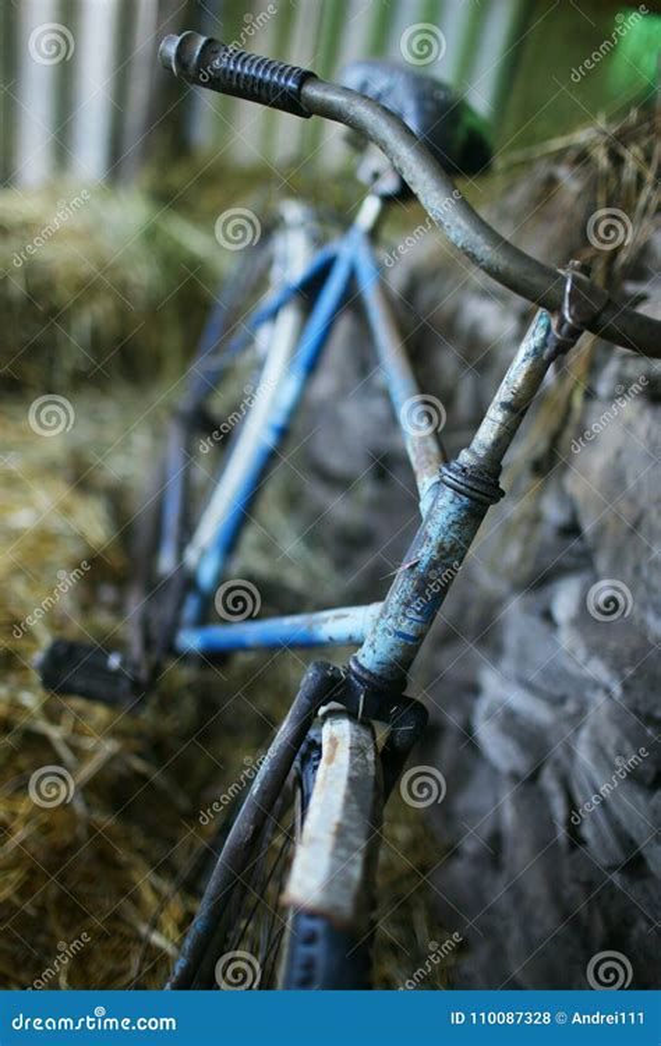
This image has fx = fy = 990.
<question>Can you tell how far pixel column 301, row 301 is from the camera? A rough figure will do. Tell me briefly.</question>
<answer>The depth at pixel column 301, row 301 is 1269 mm.</answer>
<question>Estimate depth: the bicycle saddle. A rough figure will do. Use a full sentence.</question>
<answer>Looking through the camera, the bicycle saddle is about 983 mm away.</answer>
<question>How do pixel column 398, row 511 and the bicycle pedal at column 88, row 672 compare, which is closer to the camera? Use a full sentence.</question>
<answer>Depth-wise, of pixel column 398, row 511 and the bicycle pedal at column 88, row 672, the nearer is the bicycle pedal at column 88, row 672.</answer>
